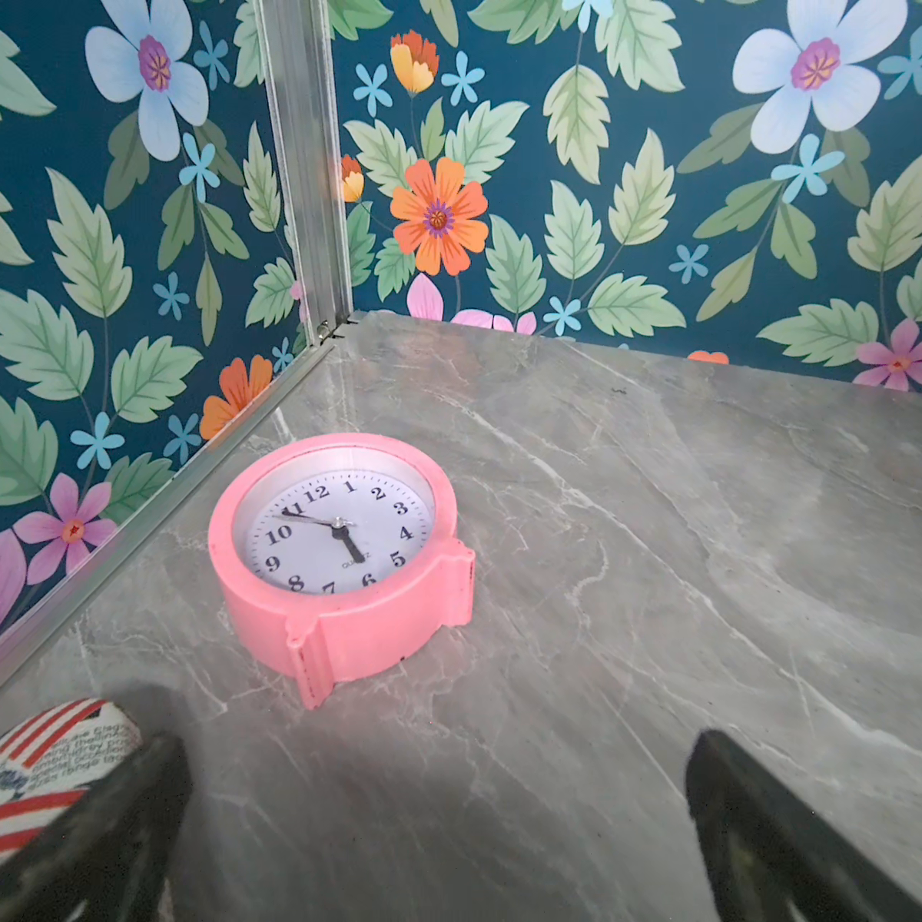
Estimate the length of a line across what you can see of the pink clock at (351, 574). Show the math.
Actual span ≈ 10.8 cm
Endpoints: (283, 447), (399, 662)
Span in the image = sqrt((399 - 283)^2 + (662 - 447)^2) = 244 px
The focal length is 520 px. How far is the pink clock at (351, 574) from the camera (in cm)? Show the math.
Distance = focal length * actual span / span in the image = 520 * 10.8 / 244 = 23.0 cm
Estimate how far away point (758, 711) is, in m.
0.20
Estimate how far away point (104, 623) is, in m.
0.23
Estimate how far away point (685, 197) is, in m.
0.38
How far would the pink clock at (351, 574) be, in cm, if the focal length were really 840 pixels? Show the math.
Distance = focal length * actual span / span in the image = 840 * 10.8 / 244 = 37.2 cm
